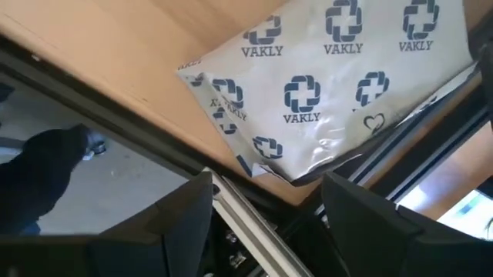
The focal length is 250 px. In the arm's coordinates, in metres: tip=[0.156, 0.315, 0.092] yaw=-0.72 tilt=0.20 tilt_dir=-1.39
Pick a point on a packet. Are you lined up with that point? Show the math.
Packet: pixel (323, 85)
Where the gripper would land: (249, 124)
Error right in the picture ≈ 0.046 m
Error up in the picture ≈ 0.025 m
Picture right, in the arm's axes = (cos(yaw), sin(yaw)) = (cos(-0.72), sin(-0.72)) = (0.752, -0.659)
Picture up, in the arm's axes = (-sin(yaw), cos(yaw)) = (0.659, 0.752)
Move = error right × picture right + error up × picture up = 0.046 × (0.752, -0.659) + 0.025 × (0.659, 0.752) = (0.051, -0.012) m
New position = tip + move = (0.156, 0.315) + (0.051, -0.012) = (0.207, 0.303) m
Length of the move = √(0.051² + (-0.012)²) = 0.052 m
Lined up (within 0.02 m)? 0.052 ≥ 0.02, so no
